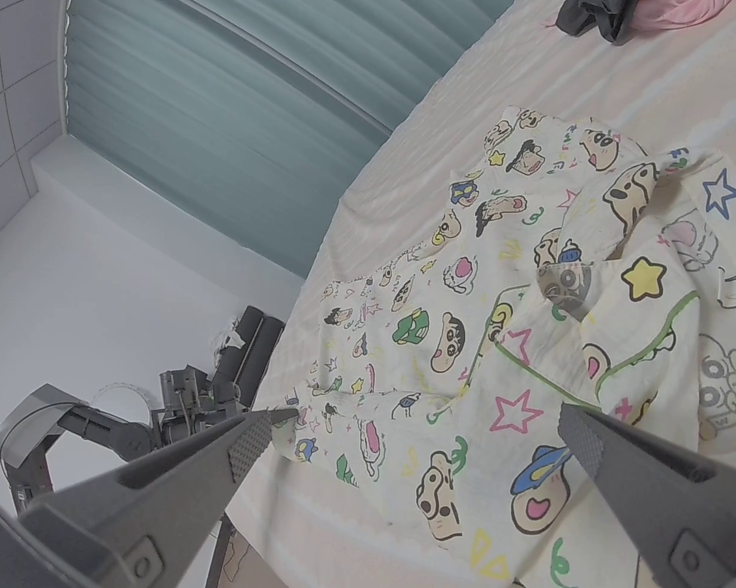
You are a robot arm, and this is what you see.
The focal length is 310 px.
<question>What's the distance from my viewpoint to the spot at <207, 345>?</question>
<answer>2.28 m</answer>
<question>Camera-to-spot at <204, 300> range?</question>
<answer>2.34 m</answer>
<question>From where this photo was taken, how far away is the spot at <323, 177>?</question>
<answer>1.90 m</answer>
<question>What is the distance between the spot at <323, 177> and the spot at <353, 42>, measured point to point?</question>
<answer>0.86 m</answer>
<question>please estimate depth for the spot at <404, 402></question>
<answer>0.24 m</answer>
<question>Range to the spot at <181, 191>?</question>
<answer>2.20 m</answer>
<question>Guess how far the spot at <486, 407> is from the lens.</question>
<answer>0.16 m</answer>
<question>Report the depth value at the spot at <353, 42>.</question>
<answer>1.19 m</answer>
